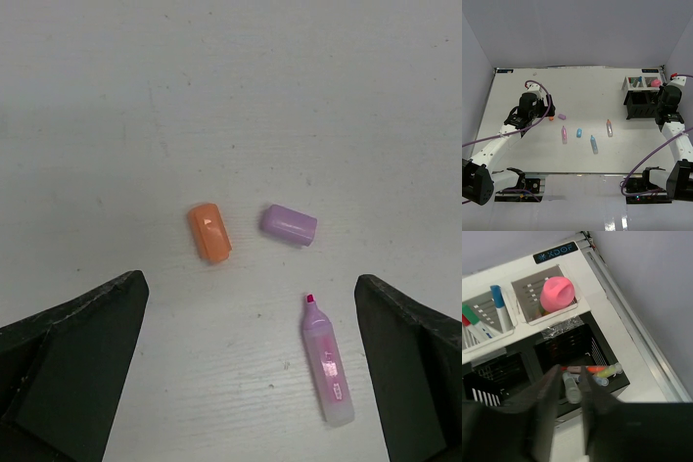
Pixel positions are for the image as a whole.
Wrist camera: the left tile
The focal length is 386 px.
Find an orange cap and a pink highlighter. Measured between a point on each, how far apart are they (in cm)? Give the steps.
Orange cap: pixel (210, 231), depth ≈ 28.7 cm
Pink highlighter: pixel (326, 358), depth ≈ 29.8 cm
Gap in the image plane ≈ 13.3 cm
Depth gap = 29.8 − 28.7 = 1.1 cm
Total distance = √(gap in the image plane² + depth gap²) = √(13.3² + 1.1²) = 13.3 cm
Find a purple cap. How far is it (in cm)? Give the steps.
Pixel: (288, 224)
Opposite edges: (261, 216), (314, 235)
Apparent size = √((314 − 261)² + (235 − 216)²) = 56 px
Actual size ≈ 4.5 cm
Distance from the camera = focal length × actual size / apparent size = 386 × 4.5 / 56 = 31.0 cm
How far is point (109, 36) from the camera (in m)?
0.30
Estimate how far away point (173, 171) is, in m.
0.30
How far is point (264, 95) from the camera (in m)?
0.33
